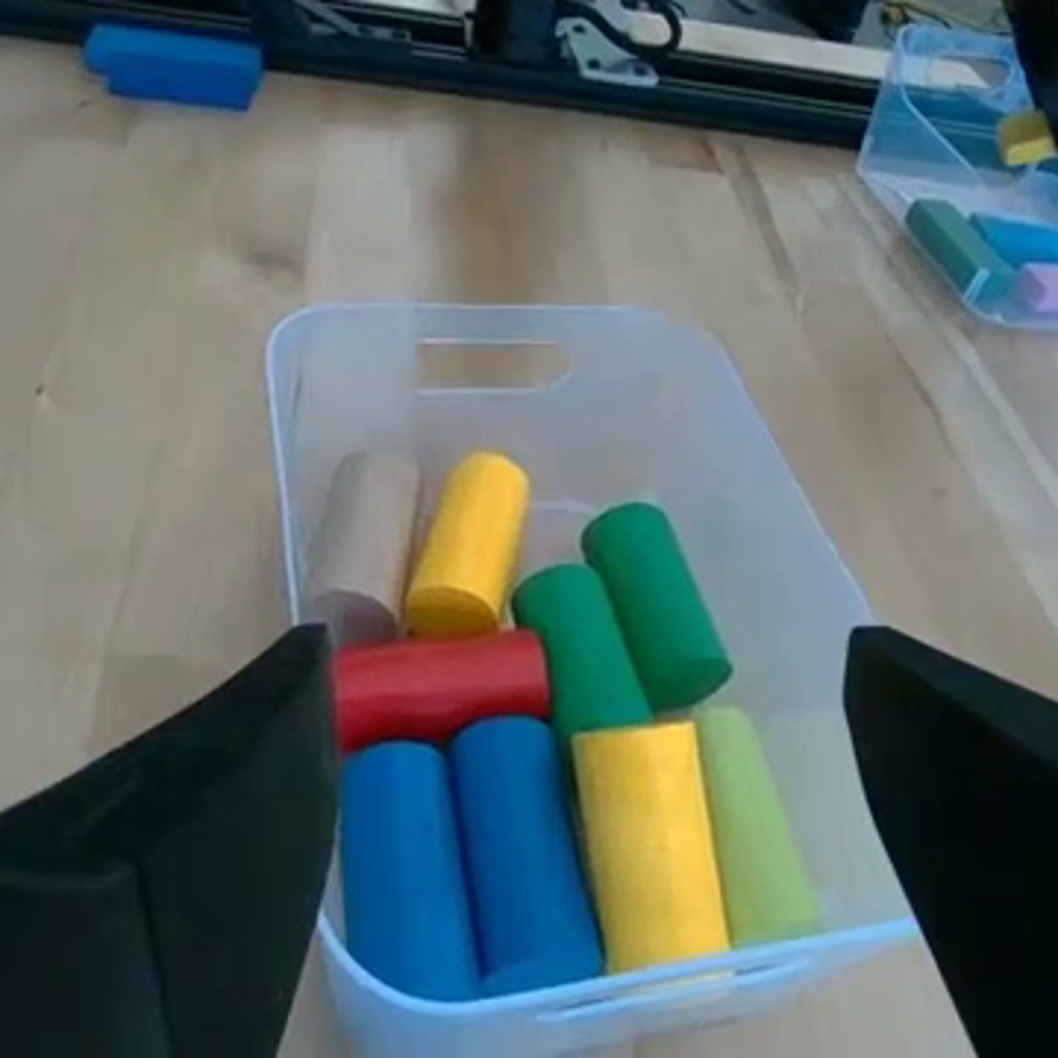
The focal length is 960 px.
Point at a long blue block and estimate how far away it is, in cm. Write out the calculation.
Pixel: (539, 930)
Endpoints: (464, 862), (575, 846)
Span in pixels = √((575 − 464)² + (862 − 846)²) = 112 px
Physical span ≈ 2.7 cm
Distance = focal length × physical span / span in pixels = 960 × 2.7 / 112 = 23.1 cm
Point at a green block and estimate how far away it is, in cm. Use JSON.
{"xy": [774, 912], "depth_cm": 22.9}
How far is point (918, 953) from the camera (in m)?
0.259
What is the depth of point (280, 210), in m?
0.458
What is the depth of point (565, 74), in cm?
57.9
